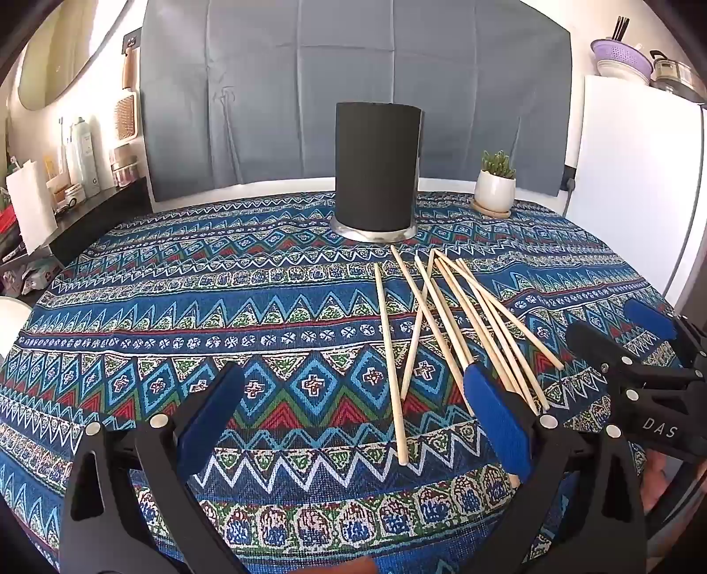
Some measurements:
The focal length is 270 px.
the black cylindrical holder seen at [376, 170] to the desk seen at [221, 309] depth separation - 67 millimeters.
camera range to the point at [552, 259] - 312 millimeters.
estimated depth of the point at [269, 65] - 405 millimeters.
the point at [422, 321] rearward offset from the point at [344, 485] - 102 millimeters.
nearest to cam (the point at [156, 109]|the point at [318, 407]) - The point at [318, 407].
